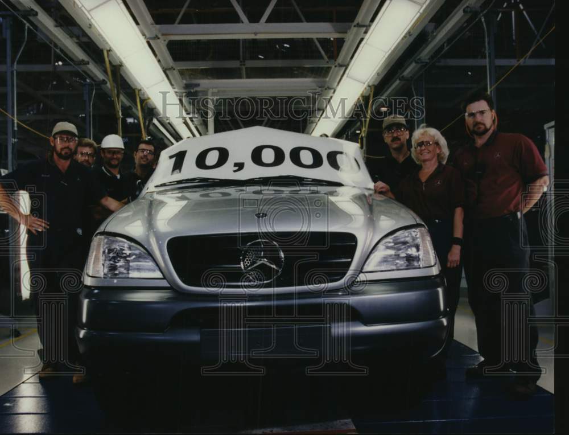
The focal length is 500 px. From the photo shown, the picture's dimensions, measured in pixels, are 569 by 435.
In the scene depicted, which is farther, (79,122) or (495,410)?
(79,122)

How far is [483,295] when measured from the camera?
314 centimetres

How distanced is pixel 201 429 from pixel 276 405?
44cm

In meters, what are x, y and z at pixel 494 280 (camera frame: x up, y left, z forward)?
(-0.39, -1.29, 3.07)

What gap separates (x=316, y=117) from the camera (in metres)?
9.40

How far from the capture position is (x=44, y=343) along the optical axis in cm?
339

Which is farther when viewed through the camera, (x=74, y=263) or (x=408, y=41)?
(x=408, y=41)

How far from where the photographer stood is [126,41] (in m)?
4.84

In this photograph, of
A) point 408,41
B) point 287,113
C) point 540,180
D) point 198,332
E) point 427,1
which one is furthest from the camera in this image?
point 287,113

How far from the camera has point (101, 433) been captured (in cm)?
227

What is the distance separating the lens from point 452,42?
632cm

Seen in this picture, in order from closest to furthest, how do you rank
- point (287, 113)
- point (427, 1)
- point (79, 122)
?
point (427, 1) → point (287, 113) → point (79, 122)

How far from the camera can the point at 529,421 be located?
7.63 feet

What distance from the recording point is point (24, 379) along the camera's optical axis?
128 inches

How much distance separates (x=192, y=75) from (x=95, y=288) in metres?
6.58

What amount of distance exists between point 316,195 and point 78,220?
70.1 inches

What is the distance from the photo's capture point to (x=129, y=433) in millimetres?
2266

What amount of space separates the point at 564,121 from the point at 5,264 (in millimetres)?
6007

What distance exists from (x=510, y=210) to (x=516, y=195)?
101mm

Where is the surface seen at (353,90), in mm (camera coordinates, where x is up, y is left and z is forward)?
(1707, -920, 6688)

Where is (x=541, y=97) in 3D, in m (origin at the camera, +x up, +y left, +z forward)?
(2.92, -6.24, 12.08)

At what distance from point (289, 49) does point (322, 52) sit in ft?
4.88
